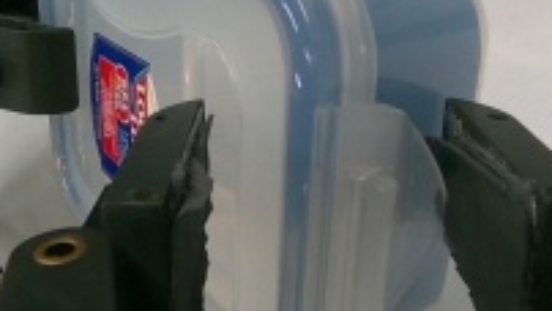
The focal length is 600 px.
Query: depth from camera for point (545, 309)
(a) 7.3 cm
(b) 11.7 cm
Result: a
Query: More than 30 cm between the camera and point (542, 113)?
(a) No
(b) Yes
Result: a
Query: Next, the distance between point (509, 285) and point (239, 58).
(a) 8.7 cm
(b) 15.0 cm
(c) 5.0 cm
(d) 25.9 cm
Result: c
Query: For this image, determine the depth of point (239, 58).
(a) 9.3 cm
(b) 28.9 cm
(c) 16.4 cm
(d) 50.8 cm
Result: a
